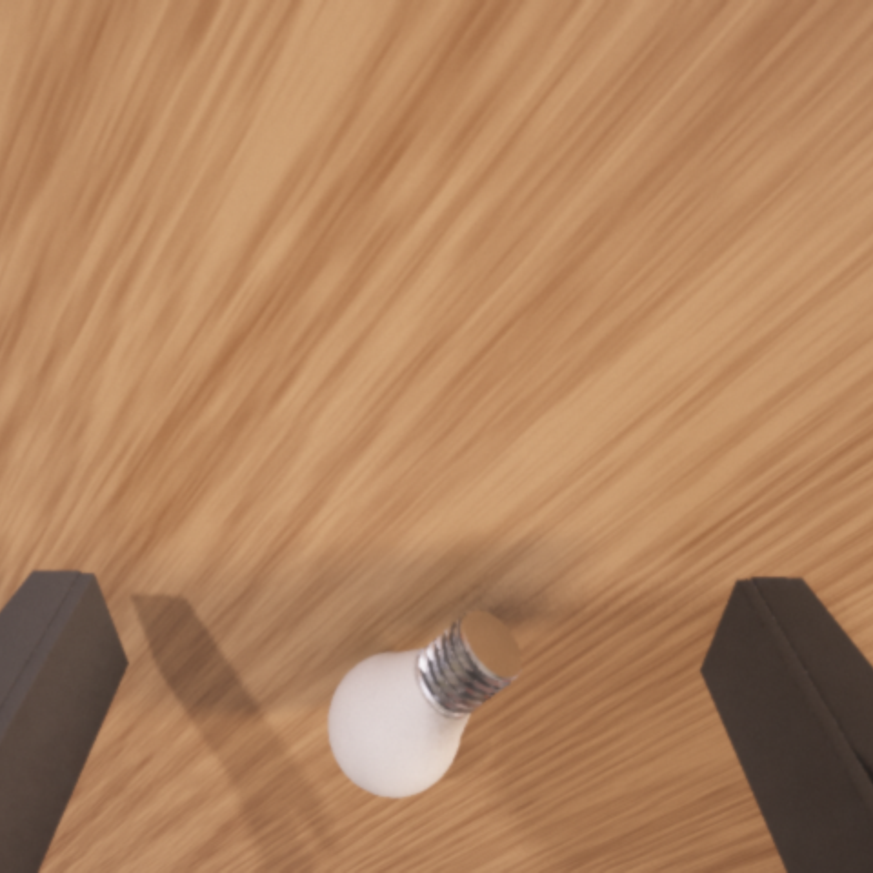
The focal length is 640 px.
In the photo, does the surface at (670, 486) appear to the left of the hand?
(a) No
(b) Yes
(a) No
Is the closest approach of the TCP's axis to the surface at (401, 24) within 4 cm?
(a) No
(b) Yes
(a) No
How much farther forward along the gripper's pointing direction is the surface at (670, 486) than the fingertips?
1.2 cm
Give the along-axis distance from the fingertip plane to the surface at (401, 24).
(a) 2.3 cm
(b) 1.1 cm
(c) 4.8 cm
(b) 1.1 cm
